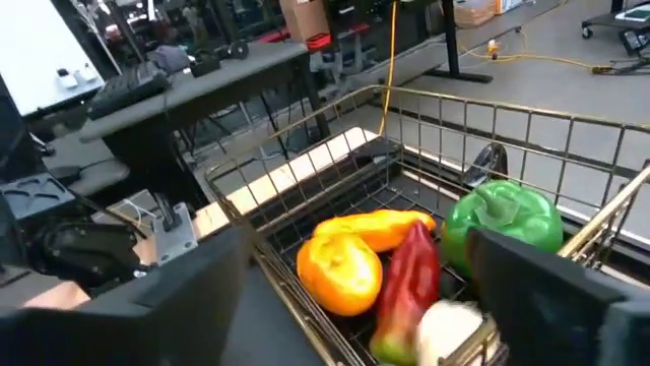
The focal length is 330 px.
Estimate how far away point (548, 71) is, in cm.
254.2
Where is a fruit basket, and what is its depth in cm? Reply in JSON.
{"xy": [369, 171], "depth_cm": 43.6}
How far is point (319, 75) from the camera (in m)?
3.310
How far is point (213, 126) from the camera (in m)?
3.269
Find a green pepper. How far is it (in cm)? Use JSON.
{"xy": [504, 207], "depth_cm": 22.6}
